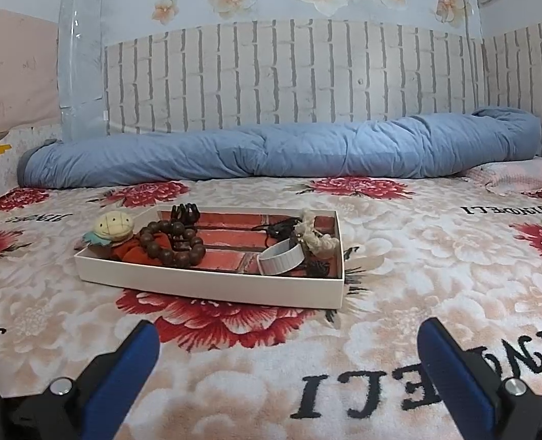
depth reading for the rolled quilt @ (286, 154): 92.3 centimetres
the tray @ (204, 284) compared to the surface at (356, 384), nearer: the surface at (356, 384)
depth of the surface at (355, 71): 122.8 centimetres
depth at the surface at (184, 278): 32.0 centimetres
